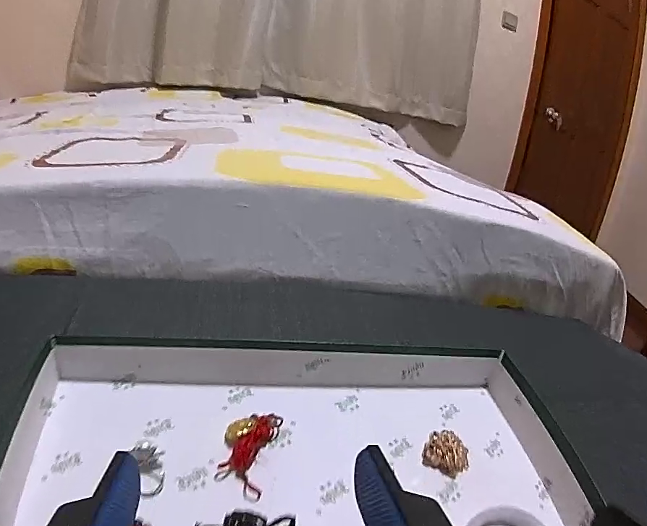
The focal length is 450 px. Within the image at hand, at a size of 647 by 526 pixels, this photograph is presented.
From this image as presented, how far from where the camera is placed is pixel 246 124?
954 millimetres

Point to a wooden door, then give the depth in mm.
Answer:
[580,103], 1953 mm

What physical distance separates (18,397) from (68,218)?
0.29 meters

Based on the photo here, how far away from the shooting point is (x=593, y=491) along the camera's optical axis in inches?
8.17

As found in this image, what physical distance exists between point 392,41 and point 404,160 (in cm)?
113.3

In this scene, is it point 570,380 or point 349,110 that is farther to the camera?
point 349,110

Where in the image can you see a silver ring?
(150, 465)

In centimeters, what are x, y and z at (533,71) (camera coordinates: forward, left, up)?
(189.0, -106.3, 98.2)

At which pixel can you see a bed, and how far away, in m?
(134,190), 0.446 m

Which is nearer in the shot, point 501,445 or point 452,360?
point 501,445

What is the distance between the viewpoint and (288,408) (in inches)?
10.64

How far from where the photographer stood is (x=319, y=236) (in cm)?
49.0

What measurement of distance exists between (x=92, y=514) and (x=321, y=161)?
1.978 feet

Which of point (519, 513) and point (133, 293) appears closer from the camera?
point (519, 513)

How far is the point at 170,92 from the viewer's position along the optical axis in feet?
5.06

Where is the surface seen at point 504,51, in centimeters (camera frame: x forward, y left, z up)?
(182.7, -88.8, 103.6)

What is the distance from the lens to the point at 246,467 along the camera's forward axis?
0.22 metres

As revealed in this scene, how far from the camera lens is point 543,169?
82.22 inches

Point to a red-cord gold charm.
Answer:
(252, 438)

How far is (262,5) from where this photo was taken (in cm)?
152.1

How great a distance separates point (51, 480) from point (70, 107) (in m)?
1.28

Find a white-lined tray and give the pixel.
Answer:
(520, 404)
